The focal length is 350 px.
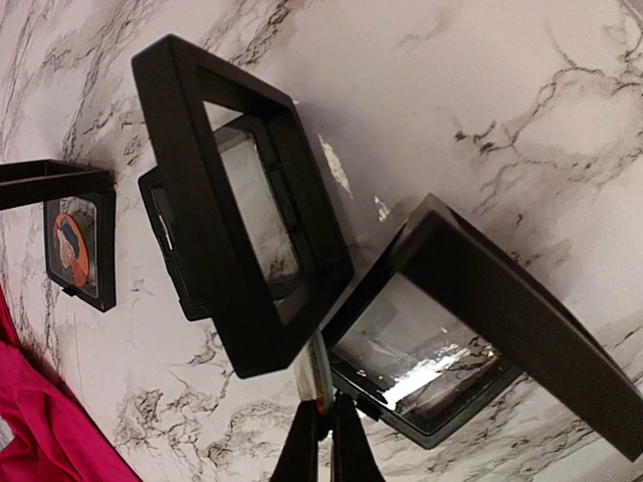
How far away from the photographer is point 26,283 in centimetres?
22.3

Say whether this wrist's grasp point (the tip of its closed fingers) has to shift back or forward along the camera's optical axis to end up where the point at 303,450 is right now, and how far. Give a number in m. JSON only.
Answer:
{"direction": "back", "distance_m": 0.028}

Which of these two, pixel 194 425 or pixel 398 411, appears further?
pixel 194 425

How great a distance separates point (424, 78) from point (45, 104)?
23.6cm

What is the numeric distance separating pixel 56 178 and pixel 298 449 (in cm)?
14.5

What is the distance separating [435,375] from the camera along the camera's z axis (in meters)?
0.125

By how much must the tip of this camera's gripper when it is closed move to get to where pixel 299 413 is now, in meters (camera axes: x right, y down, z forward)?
(-0.005, -0.007, -0.012)

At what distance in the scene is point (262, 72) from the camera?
125 mm

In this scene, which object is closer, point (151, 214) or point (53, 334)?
point (151, 214)

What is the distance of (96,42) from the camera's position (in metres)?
0.152

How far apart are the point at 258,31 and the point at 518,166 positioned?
0.111 m

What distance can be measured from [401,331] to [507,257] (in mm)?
49

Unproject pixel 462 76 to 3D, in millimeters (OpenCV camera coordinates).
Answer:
(51, -55, 102)

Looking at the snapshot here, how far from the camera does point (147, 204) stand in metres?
0.145

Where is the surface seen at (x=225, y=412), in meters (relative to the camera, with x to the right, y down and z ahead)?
(-0.047, 0.092, 0.165)

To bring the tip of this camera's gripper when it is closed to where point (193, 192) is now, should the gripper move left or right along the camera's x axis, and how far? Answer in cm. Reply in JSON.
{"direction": "left", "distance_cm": 2.2}

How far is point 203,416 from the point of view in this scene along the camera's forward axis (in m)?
0.172

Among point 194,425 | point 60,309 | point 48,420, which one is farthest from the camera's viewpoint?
point 48,420

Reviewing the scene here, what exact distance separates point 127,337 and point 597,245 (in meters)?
0.237

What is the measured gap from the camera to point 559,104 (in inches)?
3.65

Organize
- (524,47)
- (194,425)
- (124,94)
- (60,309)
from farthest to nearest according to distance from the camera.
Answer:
1. (60,309)
2. (194,425)
3. (124,94)
4. (524,47)

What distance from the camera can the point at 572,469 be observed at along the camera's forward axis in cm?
10.9

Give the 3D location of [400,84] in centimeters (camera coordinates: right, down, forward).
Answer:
(3.0, -5.3, 11.0)

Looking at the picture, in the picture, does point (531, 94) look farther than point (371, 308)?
No

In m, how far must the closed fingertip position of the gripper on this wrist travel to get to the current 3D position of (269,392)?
0.066

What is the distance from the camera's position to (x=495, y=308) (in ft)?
0.149
